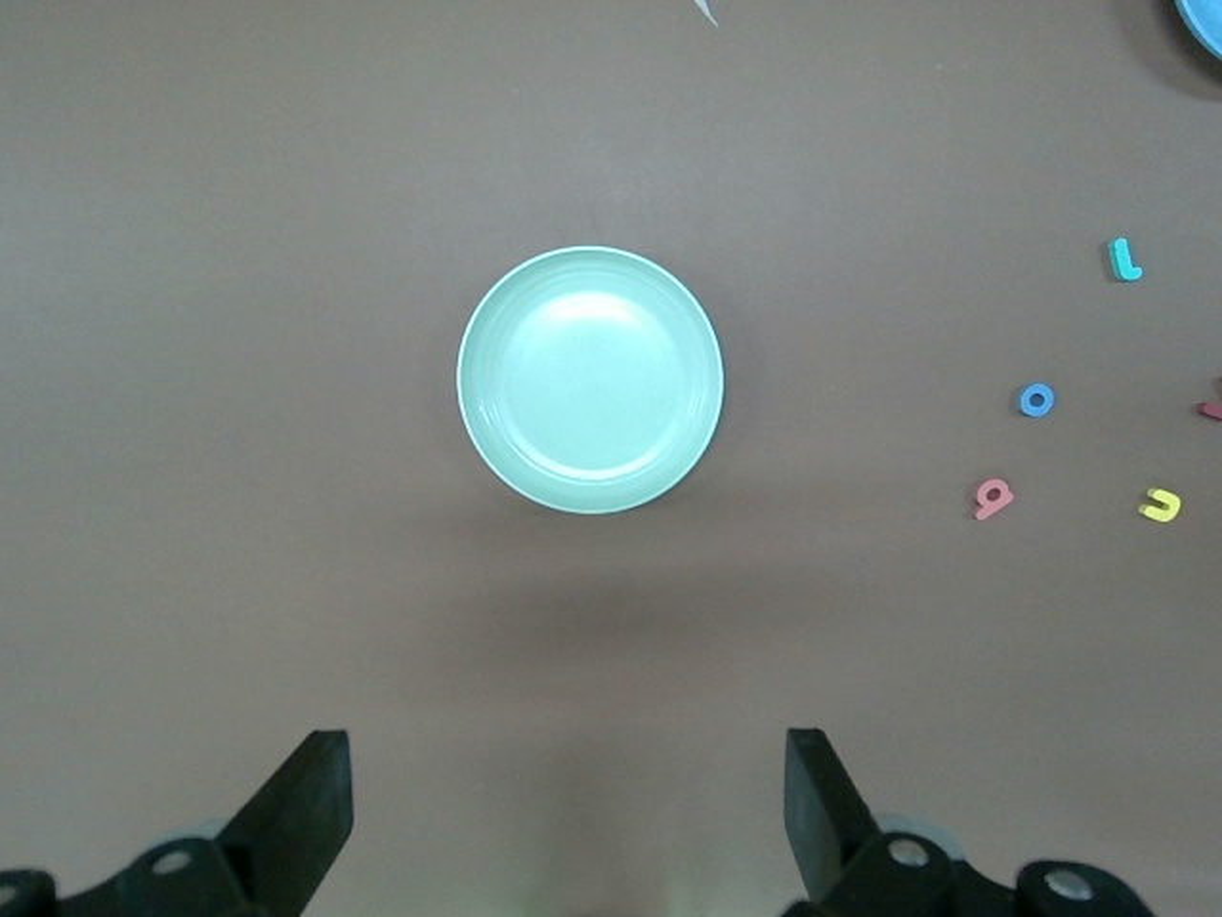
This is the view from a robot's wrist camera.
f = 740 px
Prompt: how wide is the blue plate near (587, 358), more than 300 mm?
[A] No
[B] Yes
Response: A

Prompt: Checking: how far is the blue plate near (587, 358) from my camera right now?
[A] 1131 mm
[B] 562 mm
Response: B

